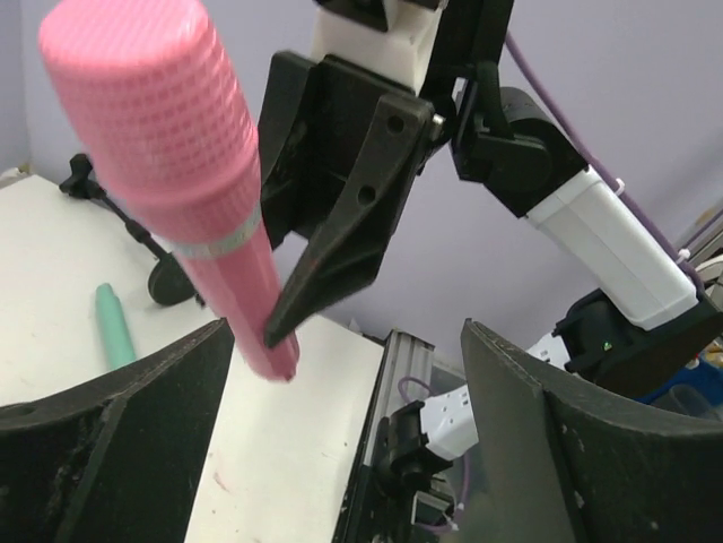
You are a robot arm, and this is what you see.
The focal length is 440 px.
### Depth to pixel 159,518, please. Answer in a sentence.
Its depth is about 10.0 cm.

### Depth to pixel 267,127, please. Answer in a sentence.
Its depth is about 21.1 cm.

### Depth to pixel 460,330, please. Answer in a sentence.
Its depth is about 84.0 cm.

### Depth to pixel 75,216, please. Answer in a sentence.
Its depth is about 75.1 cm.

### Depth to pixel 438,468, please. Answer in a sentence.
Its depth is about 53.6 cm.

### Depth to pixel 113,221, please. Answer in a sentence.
Its depth is about 77.9 cm.

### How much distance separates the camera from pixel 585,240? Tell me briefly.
Roughly 33.4 cm from the viewpoint.

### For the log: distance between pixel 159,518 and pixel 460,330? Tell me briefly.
Roughly 77.6 cm.

